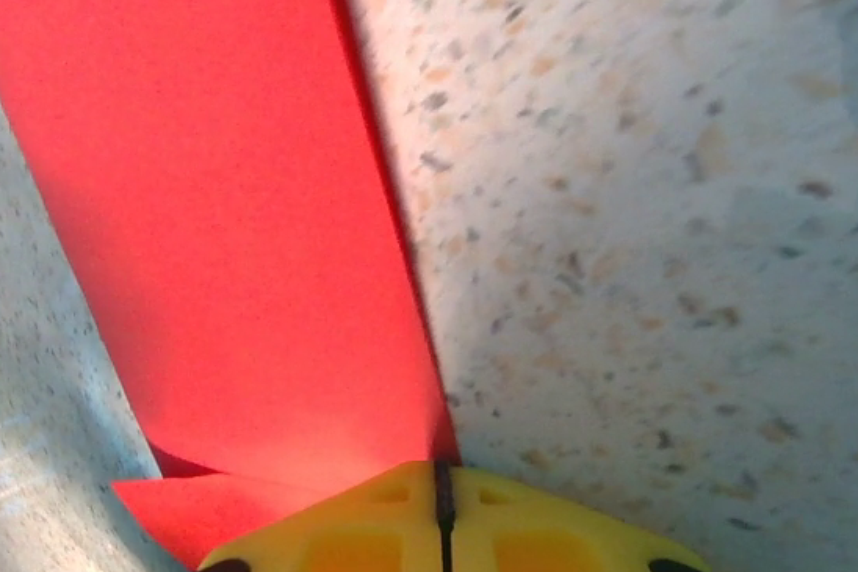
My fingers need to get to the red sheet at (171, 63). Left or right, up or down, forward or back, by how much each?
Head 0.045 meters left, 0.058 meters up and 0.035 meters forward.
